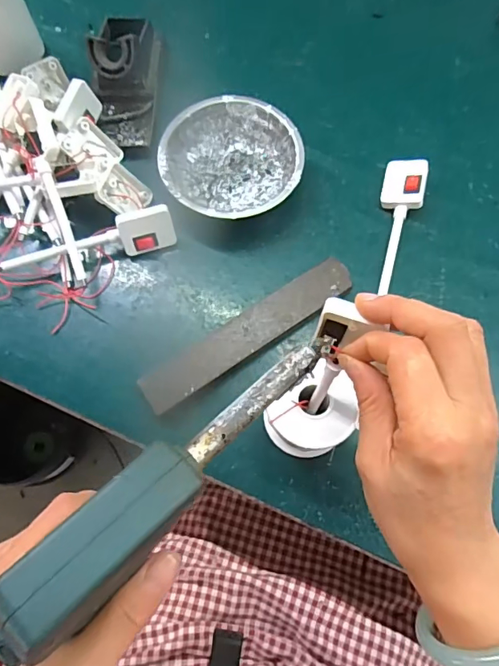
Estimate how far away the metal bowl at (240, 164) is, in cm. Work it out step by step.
Edges: (156, 157), (305, 157)
Physical span ≈ 14.0 cm
Apparent span = 305 - 156 = 149 px
Focal length ≈ 480 px
Depth = focal length * physical span / apparent span = 480 * 14.0 / 149 = 45.1 cm
